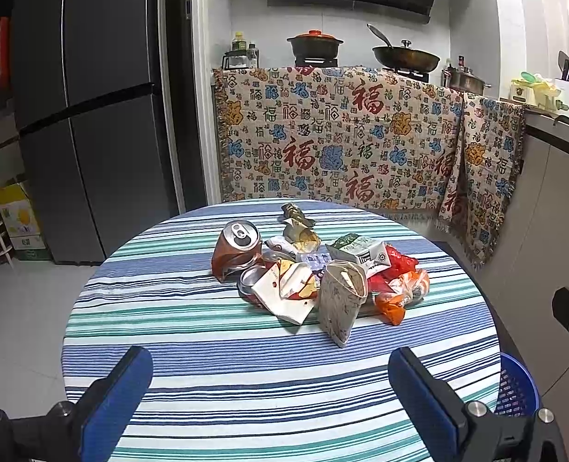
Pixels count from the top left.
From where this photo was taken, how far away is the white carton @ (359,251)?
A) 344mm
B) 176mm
A
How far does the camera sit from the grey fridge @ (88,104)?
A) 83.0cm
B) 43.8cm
A
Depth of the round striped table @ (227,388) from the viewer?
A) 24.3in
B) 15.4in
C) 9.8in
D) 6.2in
C
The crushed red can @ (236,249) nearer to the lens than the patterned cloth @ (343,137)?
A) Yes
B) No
A
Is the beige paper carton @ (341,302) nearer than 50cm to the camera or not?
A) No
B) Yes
B
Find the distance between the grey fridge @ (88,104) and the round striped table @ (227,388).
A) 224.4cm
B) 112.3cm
B
